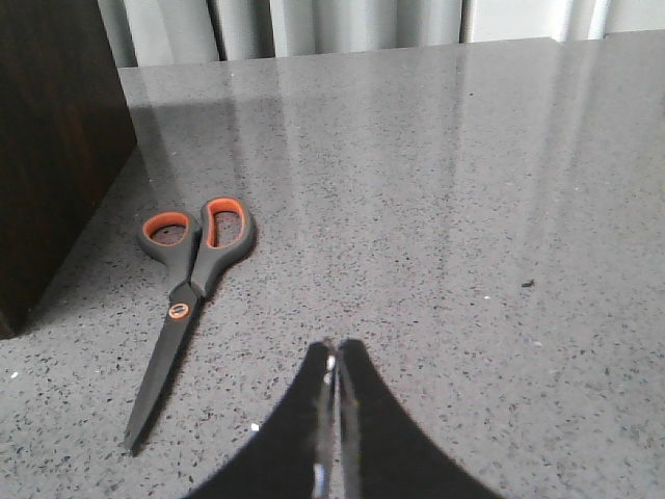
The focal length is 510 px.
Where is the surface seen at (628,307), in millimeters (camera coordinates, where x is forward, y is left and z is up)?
(277, -157, -37)

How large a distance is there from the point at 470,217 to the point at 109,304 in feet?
0.78

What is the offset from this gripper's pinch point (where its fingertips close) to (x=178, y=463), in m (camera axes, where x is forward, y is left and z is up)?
(0.099, 0.067, -0.063)

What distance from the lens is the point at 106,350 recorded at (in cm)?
27.0

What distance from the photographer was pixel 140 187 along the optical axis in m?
0.41

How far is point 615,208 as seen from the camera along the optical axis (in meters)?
0.36

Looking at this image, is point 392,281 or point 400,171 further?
point 400,171

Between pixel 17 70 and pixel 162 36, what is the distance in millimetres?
423

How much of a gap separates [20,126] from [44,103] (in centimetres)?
3.3

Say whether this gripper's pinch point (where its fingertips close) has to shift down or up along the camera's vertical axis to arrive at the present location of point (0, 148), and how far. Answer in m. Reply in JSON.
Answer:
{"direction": "up", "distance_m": 0.080}

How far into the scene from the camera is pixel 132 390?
0.25 meters

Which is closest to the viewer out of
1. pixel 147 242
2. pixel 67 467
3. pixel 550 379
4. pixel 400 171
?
pixel 67 467

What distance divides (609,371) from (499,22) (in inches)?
22.62

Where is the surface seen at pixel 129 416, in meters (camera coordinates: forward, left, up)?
(0.236, 0.095, -0.082)

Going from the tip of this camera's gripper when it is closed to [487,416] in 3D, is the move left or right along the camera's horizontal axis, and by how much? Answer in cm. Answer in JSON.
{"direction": "right", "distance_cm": 6.6}

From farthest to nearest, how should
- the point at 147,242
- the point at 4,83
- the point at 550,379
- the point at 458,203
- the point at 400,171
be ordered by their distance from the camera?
the point at 400,171 → the point at 458,203 → the point at 147,242 → the point at 4,83 → the point at 550,379

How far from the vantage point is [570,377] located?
0.24 m

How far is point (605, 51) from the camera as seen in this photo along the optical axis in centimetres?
63.7

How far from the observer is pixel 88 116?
1.254 ft

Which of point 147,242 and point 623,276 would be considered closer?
point 623,276

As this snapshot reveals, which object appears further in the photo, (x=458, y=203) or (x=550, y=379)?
(x=458, y=203)

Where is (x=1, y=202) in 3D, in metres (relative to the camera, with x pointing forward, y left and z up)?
(0.273, 0.178, 0.019)

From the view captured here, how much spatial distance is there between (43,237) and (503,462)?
28.2 cm

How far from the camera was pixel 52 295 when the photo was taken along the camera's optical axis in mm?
309

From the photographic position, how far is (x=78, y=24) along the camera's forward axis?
0.37m

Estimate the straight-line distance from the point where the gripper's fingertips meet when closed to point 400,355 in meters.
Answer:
0.15

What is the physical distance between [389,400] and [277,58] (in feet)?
2.21
